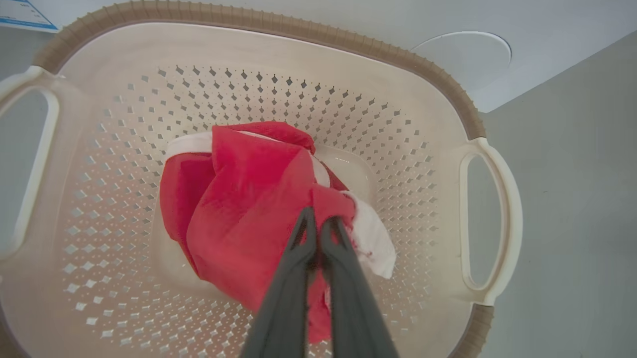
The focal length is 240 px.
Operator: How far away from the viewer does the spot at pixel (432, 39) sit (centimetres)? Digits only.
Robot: 25.1
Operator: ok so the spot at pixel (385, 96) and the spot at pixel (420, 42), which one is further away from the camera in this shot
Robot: spot at pixel (420, 42)
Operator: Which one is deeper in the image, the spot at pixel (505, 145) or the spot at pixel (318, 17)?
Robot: spot at pixel (505, 145)
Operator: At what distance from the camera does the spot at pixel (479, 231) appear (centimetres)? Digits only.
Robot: 36.5
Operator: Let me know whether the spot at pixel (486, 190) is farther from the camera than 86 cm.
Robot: no
